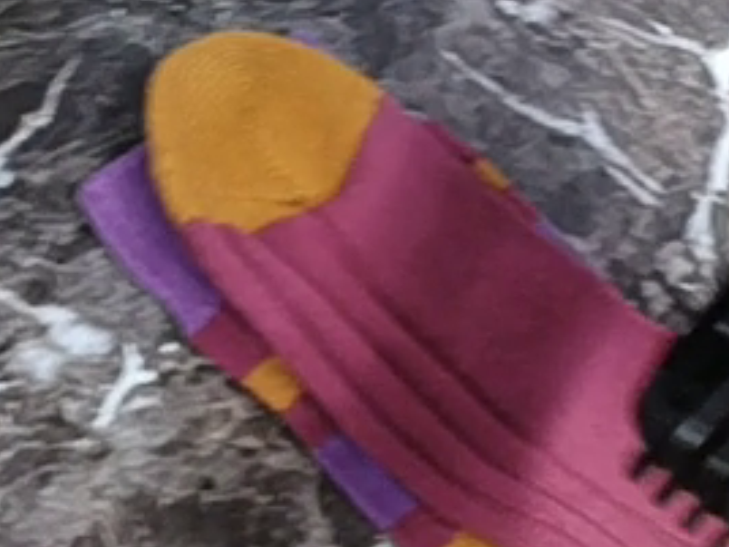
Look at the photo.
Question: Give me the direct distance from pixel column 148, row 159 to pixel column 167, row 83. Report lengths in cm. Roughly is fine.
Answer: ~2 cm

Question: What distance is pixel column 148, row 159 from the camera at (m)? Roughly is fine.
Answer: ~0.20 m

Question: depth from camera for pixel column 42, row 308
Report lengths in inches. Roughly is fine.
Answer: ~7 in

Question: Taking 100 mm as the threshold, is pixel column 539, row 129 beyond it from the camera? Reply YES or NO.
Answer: YES

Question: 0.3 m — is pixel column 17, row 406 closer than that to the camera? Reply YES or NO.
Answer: YES

